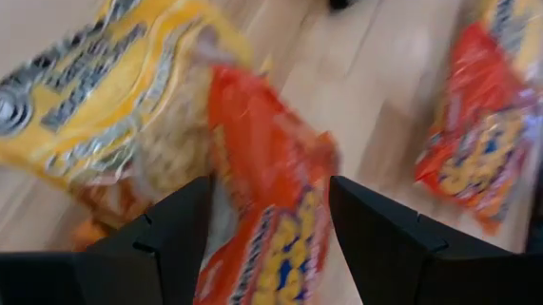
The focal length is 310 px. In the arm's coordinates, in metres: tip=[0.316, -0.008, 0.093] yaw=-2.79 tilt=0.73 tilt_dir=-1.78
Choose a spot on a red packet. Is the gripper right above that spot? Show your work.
Red packet: pixel (266, 200)
Where the gripper would land: (233, 196)
Error right in the image ≈ 0.015 m
Error up in the image ≈ -0.001 m
Image right, in the arm's axes = (cos(yaw), sin(yaw)) = (cos(-2.79), sin(-2.79)) = (-0.939, -0.344)
Image up, in the arm's axes = (-sin(yaw), cos(yaw)) = (0.344, -0.939)
Move = error right * image right + error up * image up = 0.015 * (-0.939, -0.344) + (-0.001) * (0.344, -0.939) = (-0.014, -0.004) m
Target = tip + move = (0.316, -0.008) + (-0.014, -0.004) = (0.302, -0.012) m
Distance to move = sqrt((-0.014)^2 + (-0.004)^2) = 0.015 m
Lined up (within 0.02 m)? 0.015 < 0.02, so yes
